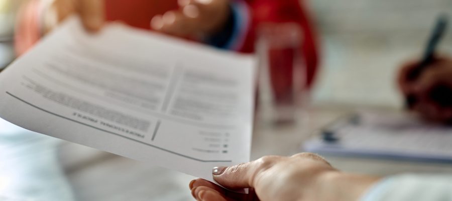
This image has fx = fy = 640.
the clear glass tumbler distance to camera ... 86.4 cm.
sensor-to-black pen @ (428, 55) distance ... 82.3 cm.
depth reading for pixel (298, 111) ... 85.8 cm.
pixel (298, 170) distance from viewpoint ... 37.0 cm.
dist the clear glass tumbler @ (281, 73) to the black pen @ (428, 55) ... 19.0 cm.
